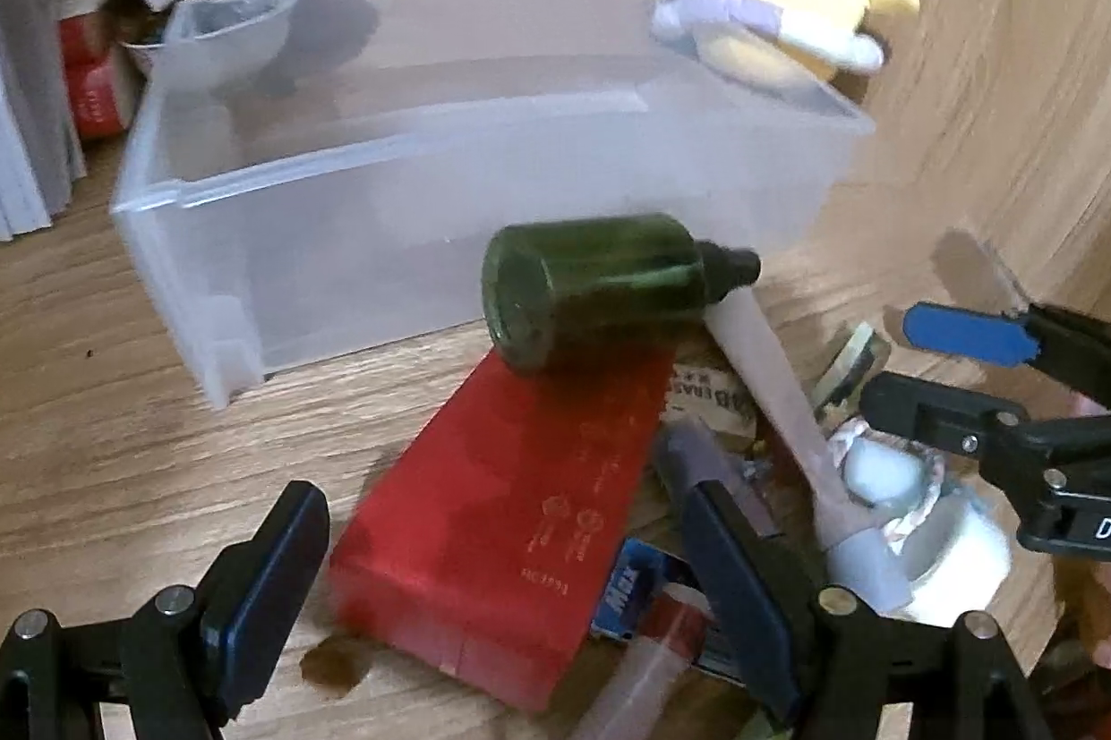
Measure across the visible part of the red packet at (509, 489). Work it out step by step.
True span: about 5.3 cm
Endpoints: (413, 443), (619, 542)
Span in pixels = sqrt((619 - 413)^2 + (542 - 443)^2) = 229 px
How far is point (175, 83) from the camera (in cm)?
13.8
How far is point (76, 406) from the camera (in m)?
0.142
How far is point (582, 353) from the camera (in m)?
0.138
